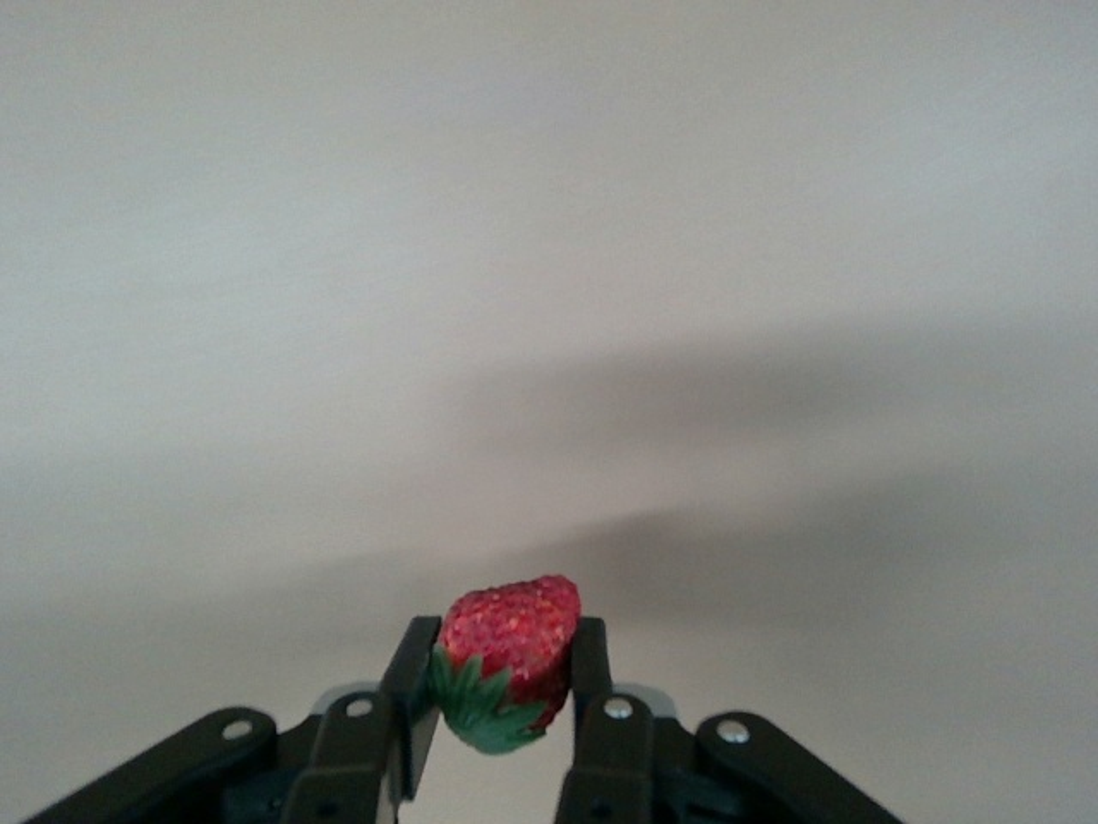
A gripper closing on the small red strawberry at (501, 677) needs an opening of about 2.7 cm.
From the viewpoint of this photo, the small red strawberry at (501, 677) is 12.6 cm away.
